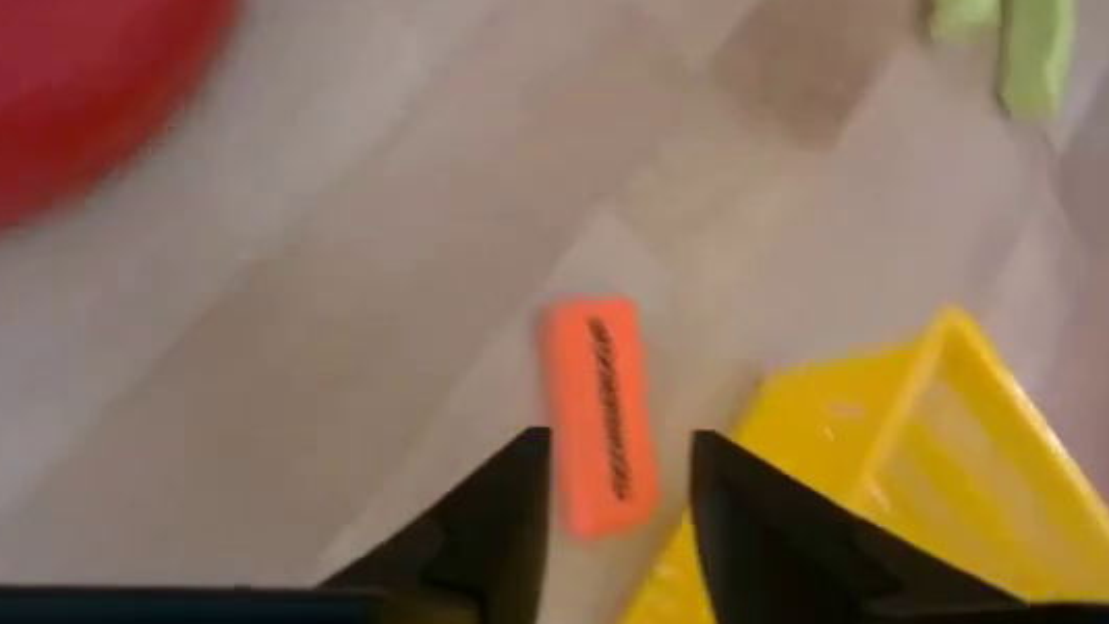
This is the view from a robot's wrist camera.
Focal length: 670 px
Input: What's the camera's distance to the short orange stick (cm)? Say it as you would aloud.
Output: sixteen centimetres
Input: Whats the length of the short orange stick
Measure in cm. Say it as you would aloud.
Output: six centimetres
